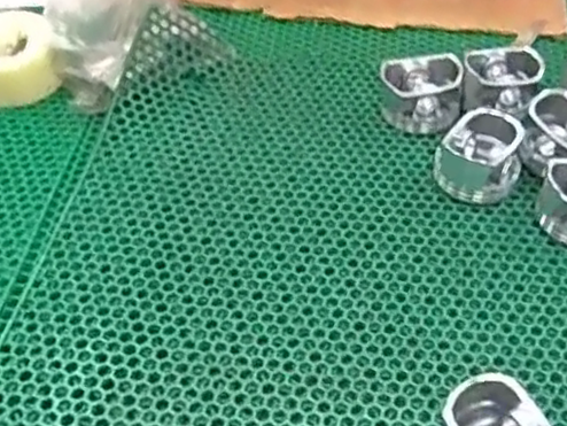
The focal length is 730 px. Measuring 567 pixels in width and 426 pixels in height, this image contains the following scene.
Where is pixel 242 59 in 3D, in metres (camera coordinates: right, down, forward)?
(-0.040, -0.158, 0.789)

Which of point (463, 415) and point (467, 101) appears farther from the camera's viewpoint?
point (467, 101)

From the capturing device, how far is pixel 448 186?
2.093 feet

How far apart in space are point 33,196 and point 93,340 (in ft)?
0.574

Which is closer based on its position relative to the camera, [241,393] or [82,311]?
[241,393]

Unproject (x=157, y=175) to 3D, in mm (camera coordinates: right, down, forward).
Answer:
(-110, -32, 673)

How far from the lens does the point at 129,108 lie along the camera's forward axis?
0.725 m

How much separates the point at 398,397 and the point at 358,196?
0.671ft

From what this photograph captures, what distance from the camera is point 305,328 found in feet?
1.790

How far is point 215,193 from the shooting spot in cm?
65.5

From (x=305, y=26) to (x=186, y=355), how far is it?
43.3cm

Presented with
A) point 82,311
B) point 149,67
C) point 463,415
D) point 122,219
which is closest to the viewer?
point 463,415

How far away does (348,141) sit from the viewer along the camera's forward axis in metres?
0.692

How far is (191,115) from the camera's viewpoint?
728 millimetres

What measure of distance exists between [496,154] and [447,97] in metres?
0.098

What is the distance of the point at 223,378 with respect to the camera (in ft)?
1.709

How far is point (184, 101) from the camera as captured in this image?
29.16 inches

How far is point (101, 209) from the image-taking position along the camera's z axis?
2.120ft

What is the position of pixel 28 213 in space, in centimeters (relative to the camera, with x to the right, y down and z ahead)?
(-21.4, 0.2, 65.1)

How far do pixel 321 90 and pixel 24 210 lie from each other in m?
0.302

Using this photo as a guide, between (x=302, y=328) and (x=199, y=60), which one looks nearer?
(x=302, y=328)

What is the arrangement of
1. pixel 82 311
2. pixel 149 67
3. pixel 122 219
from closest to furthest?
pixel 82 311, pixel 122 219, pixel 149 67

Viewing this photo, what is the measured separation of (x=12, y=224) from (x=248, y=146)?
0.213 metres
